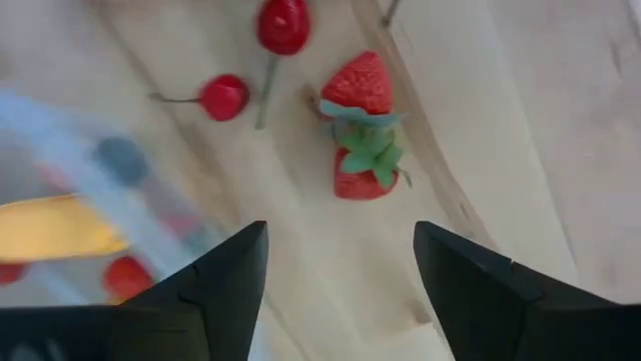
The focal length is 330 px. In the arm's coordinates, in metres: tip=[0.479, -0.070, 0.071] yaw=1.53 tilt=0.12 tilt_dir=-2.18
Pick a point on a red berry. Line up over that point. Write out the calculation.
Red berry: at (283, 16)
Where the gripper would land: (352, 188)
Gap right in the picture ≈ -0.032 m
Gap up in the picture ≈ 0.077 m
Picture right, in the arm's axes = (cos(yaw), sin(yaw)) = (cos(1.53), sin(1.53)) = (0.041, 0.999)
Picture up, in the arm's axes = (-sin(yaw), cos(yaw)) = (-0.999, 0.041)
Move = gap right × picture right + gap up × picture up = -0.032 × (0.041, 0.999) + 0.077 × (-0.999, 0.041) = (-0.078, -0.029) m
Target = tip + move = (0.479, -0.070) + (-0.078, -0.029) = (0.401, -0.099) m
Length of the move = √((-0.078)² + (-0.029)²) = 0.083 m
Lined up before moving (within 0.02 m)? 0.083 ≥ 0.02, so no
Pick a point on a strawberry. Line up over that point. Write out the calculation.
Strawberry: at (359, 86)
Where the gripper would land: (352, 188)
Gap right in the picture ≈ 0.001 m
Gap up in the picture ≈ 0.048 m
Picture right, in the arm's axes = (cos(yaw), sin(yaw)) = (cos(1.53), sin(1.53)) = (0.041, 0.999)
Picture up, in the arm's axes = (-sin(yaw), cos(yaw)) = (-0.999, 0.041)
Move = gap right × picture right + gap up × picture up = 0.001 × (0.041, 0.999) + 0.048 × (-0.999, 0.041) = (-0.048, 0.003) m
Target = tip + move = (0.479, -0.070) + (-0.048, 0.003) = (0.431, -0.067) m
Length of the move = √((-0.048)² + 0.003²) = 0.048 m
Lined up before moving (within 0.02 m)? 0.048 ≥ 0.02, so no
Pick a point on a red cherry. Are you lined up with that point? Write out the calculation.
Red cherry: at (127, 280)
Where the gripper would land: (352, 188)
Gap right in the picture ≈ -0.122 m
Gap up in the picture ≈ -0.055 m
Picture right, in the arm's axes = (cos(yaw), sin(yaw)) = (cos(1.53), sin(1.53)) = (0.041, 0.999)
Picture up, in the arm's axes = (-sin(yaw), cos(yaw)) = (-0.999, 0.041)
Move = gap right × picture right + gap up × picture up = -0.122 × (0.041, 0.999) + (-0.055) × (-0.999, 0.041) = (0.050, -0.124) m
Target = tip + move = (0.479, -0.070) + (0.050, -0.124) = (0.529, -0.194) m
Length of the move = √(0.050² + (-0.124)²) = 0.134 m
Lined up (within 0.02 m)? 0.134 ≥ 0.02, so no
